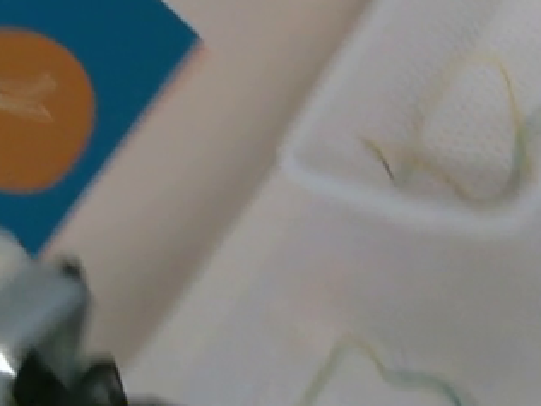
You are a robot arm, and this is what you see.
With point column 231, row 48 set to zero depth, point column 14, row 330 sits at -58.6 centimeters.
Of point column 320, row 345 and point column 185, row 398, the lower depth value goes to point column 320, row 345.
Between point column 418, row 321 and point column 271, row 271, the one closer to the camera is point column 418, row 321.
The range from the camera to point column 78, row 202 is 73.8 centimeters.
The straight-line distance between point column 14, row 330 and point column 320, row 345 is 37.5 centimeters.
